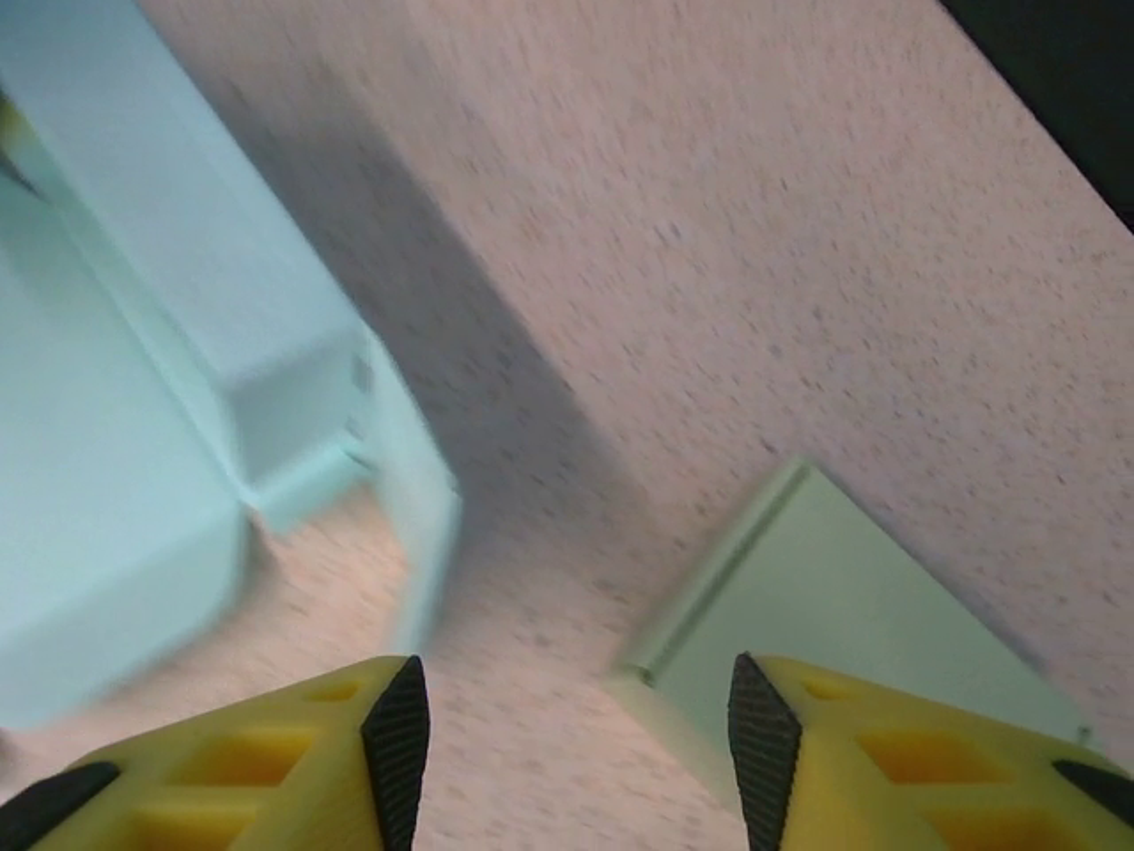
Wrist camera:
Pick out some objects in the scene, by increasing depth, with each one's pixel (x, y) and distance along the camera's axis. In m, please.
- light blue open box: [151, 649], 0.226 m
- light green box: [803, 573], 0.245 m

